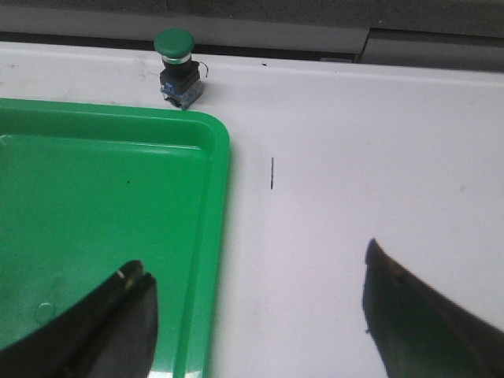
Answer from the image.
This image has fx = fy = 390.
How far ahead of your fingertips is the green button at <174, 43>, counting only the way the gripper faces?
Approx. 0.291 m.
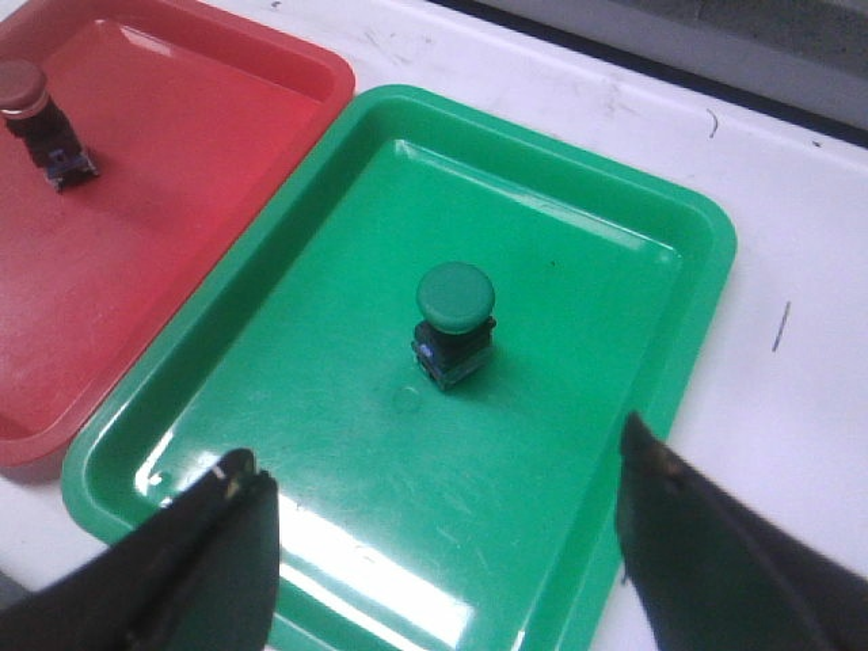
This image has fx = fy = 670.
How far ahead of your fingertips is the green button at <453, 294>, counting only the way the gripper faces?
Approx. 0.199 m.
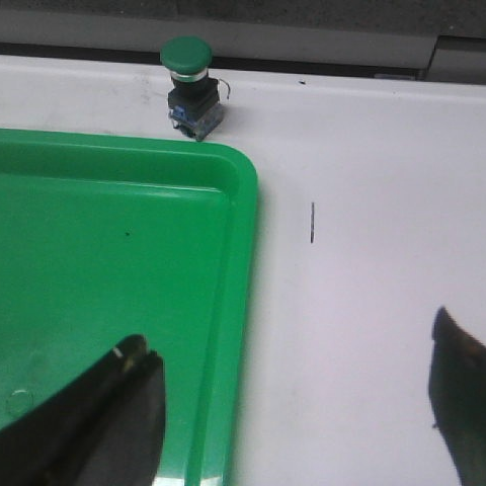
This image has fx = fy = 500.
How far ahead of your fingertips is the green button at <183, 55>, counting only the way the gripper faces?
Approx. 0.291 m.
